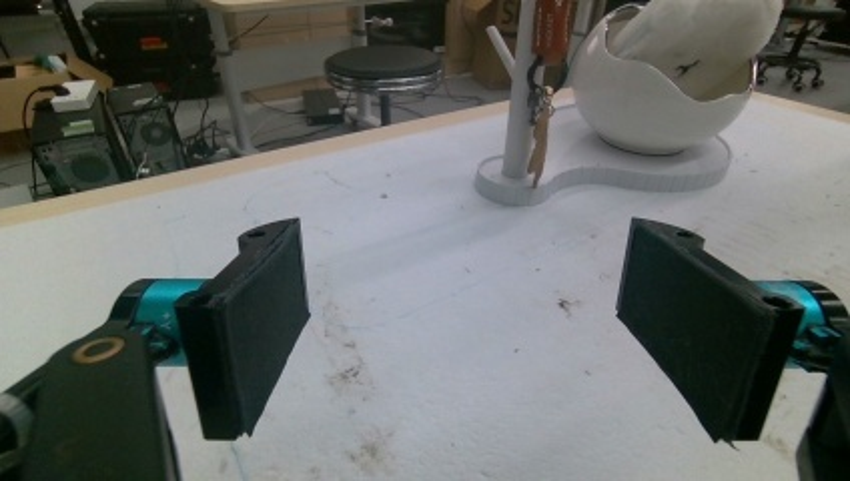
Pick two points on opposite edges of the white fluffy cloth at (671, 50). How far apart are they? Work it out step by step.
Actual size ≈ 11.7 cm
Edge pixels: (610, 50), (760, 50)
Size in the image = 760 - 610 = 150 px
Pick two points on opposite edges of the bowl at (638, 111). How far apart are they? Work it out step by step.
Actual size ≈ 12.6 cm
Edge pixels: (578, 52), (726, 124)
Size in the image = √((726 - 578)² + (124 - 52)²) = 165 px
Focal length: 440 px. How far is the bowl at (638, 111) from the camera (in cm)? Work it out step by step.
Distance = focal length · actual size / size in the image = 440 · 12.6 / 165 = 33.6 cm
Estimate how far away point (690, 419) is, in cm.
18.2
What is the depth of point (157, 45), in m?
2.168
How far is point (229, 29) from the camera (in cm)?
152.6
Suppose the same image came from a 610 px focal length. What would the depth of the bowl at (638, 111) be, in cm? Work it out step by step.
Distance = focal length · actual size / size in the image = 610 · 12.6 / 165 = 46.6 cm
